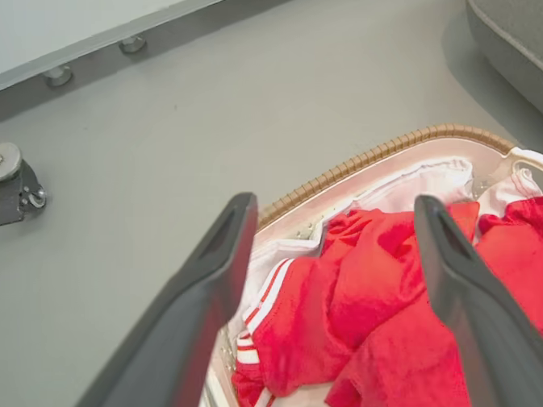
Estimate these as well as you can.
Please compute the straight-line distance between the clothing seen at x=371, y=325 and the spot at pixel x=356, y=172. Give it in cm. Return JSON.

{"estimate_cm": 12.7}

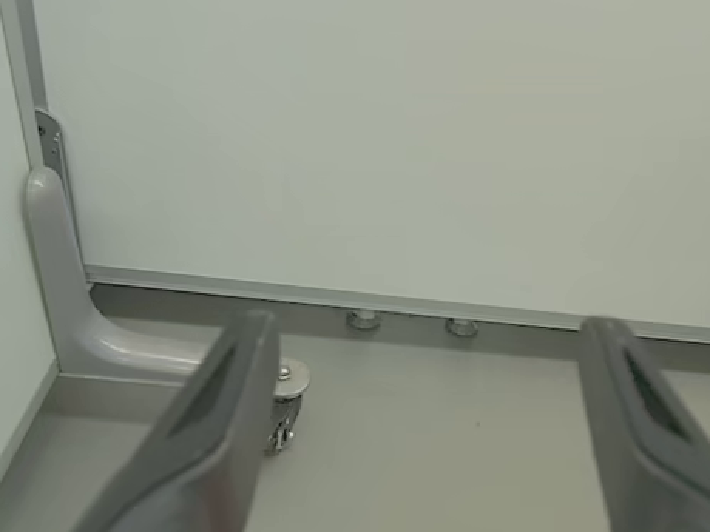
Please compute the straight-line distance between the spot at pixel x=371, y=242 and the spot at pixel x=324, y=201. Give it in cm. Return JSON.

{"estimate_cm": 6.3}

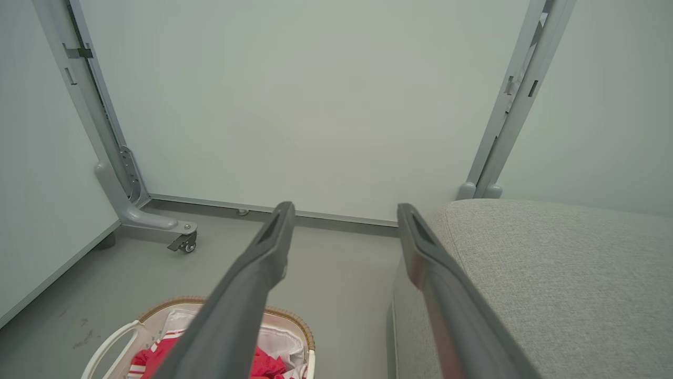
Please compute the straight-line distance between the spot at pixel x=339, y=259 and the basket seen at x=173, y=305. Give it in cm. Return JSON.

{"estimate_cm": 42.6}

